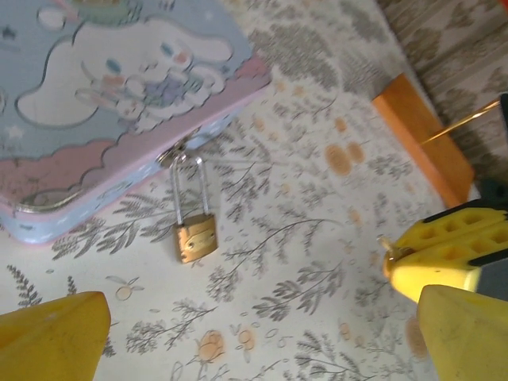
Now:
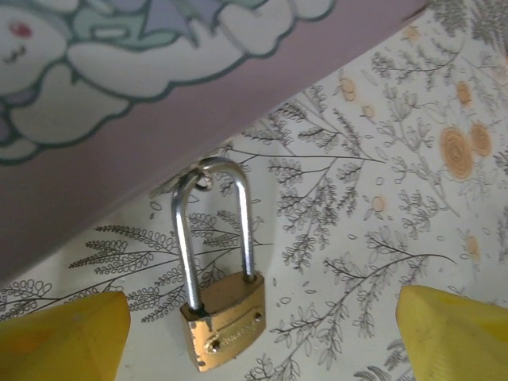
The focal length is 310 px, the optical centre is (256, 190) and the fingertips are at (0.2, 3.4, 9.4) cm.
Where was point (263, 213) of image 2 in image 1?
[212, 190]
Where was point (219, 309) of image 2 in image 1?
[192, 224]
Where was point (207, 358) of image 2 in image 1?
[187, 253]
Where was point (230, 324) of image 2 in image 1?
[198, 233]
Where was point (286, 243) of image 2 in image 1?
[227, 207]
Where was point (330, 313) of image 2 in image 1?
[258, 247]
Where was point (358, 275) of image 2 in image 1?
[274, 228]
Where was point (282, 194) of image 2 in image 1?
[223, 181]
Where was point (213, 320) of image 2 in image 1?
[189, 228]
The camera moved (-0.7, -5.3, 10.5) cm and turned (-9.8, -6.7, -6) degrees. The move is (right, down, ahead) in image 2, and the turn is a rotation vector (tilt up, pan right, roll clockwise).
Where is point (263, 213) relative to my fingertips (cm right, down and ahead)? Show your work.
Match in image 1: (212, 190)
Lens distortion: small
Corrected for the turn = (212, 190) rotated by (9.8, 6.7, 6) degrees = (251, 134)
Disparity in y = 134 - 213 = -79 px
Pixels from centre = 134 - 190 = -56 px
Depth = (focal length × move down - pixels from centre × move ahead) / disparity = (310 × (-5.3) - (-56) × 10.5) / (-79) = (-1643 - (-588)) / (-79) = -1055 / (-79) = 13.4 cm
Right of the camera = (x - centre x) × depth / focal length = (263 - 256) × 13.4 / 310 = 0.3 cm
Down from the camera = (y - centre y) × depth / focal length = (213 - 190) × 13.4 / 310 = 1.0 cm
Offset = (right, down, depth) - fingertips = (0.3, 1.0, 13.4) - (0.2, 3.4, 9.4) = (0.1, -2.4, 4.0) cm
Between the fingers? no
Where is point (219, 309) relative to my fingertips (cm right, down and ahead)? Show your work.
Match in image 1: (192, 224)
Lens distortion: small
Corrected for the turn = (192, 224) rotated by (9.8, 6.7, 6) degrees = (229, 166)
Disparity in y = 166 - 309 = -143 px
Pixels from centre = 166 - 190 = -24 px
Depth = (focal length × move down - pixels from centre × move ahead) / disparity = (310 × (-5.3) - (-24) × 10.5) / (-143) = (-1643 - (-252)) / (-143) = -1391 / (-143) = 9.7 cm
Right of the camera = (x - centre x) × depth / focal length = (219 - 256) × 9.7 / 310 = -1.2 cm
Down from the camera = (y - centre y) × depth / focal length = (309 - 190) × 9.7 / 310 = 3.7 cm
Offset = (right, down, depth) - fingertips = (-1.2, 3.7, 9.7) - (0.2, 3.4, 9.4) = (-1.4, 0.3, 0.3) cm
Between the fingers? yes
